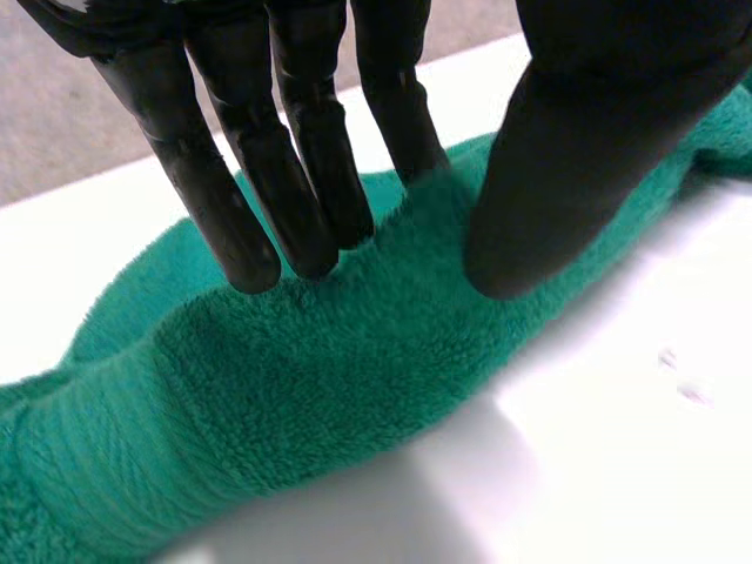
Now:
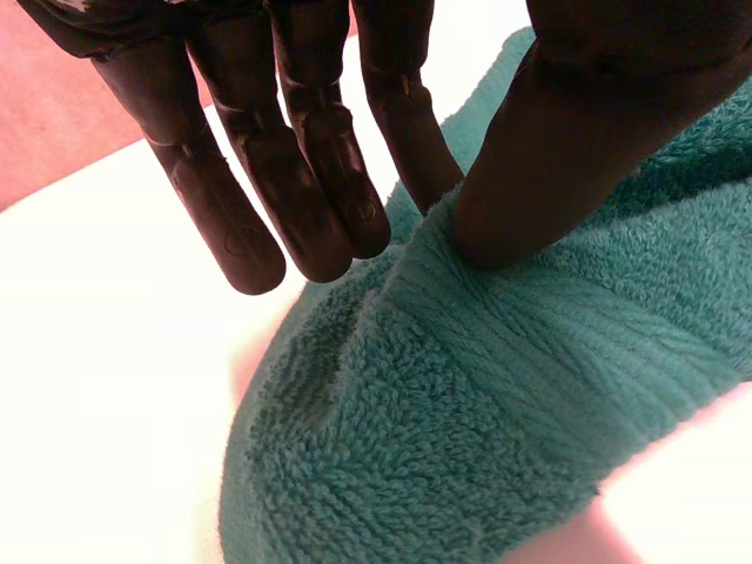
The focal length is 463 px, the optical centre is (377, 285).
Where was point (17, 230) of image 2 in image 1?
out of view
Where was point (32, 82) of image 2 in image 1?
out of view
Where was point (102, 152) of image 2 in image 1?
out of view
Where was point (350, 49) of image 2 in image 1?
hidden
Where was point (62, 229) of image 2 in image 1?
out of view
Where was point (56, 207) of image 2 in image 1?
out of view
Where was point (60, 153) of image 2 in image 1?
out of view
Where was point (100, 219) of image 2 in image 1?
out of view
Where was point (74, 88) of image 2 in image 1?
out of view
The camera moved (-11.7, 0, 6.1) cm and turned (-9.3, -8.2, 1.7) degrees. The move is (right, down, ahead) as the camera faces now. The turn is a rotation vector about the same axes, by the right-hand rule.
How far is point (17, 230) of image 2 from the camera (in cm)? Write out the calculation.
Match in image 1: out of view, so can't triangulate
Depth ≈ 46.2 cm
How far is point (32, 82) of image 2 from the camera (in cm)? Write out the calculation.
Match in image 1: out of view, so can't triangulate
Depth ≈ 50.3 cm
